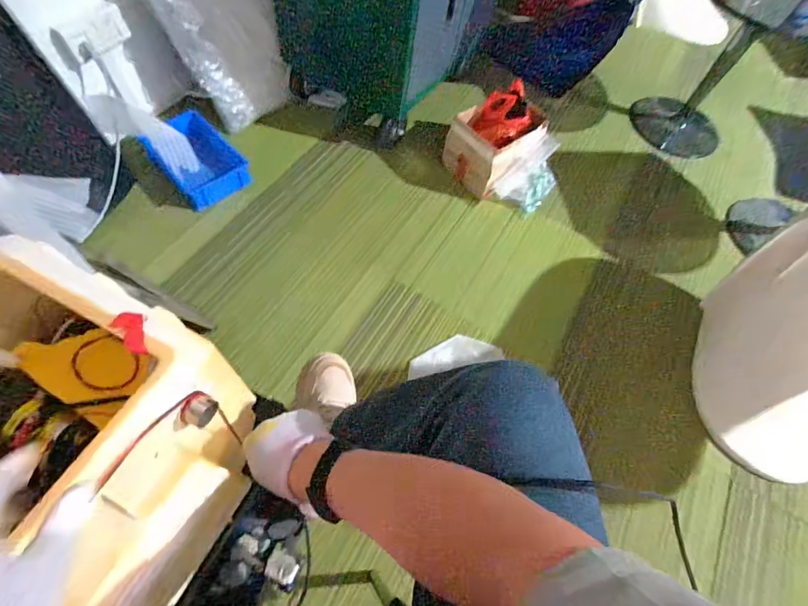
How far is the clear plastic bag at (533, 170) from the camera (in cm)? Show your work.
Opposite edges: (497, 199), (558, 142)
Actual size ≈ 27.0 cm
Apparent size = √((558 − 497)² + (199 − 142)²) = 83 px
Focal length ≈ 410 px
Distance from the camera = focal length × actual size ÷ apparent size = 410 × 27.0 ÷ 83 = 133.4 cm
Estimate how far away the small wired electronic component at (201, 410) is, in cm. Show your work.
Opposite edges: (205, 393), (188, 425)
Actual size ≈ 3.7 cm
Apparent size = √((205 − 188)² + (425 − 393)²) = 36 px
Distance from the camera = focal length × actual size ÷ apparent size = 410 × 3.7 ÷ 36 = 42.1 cm
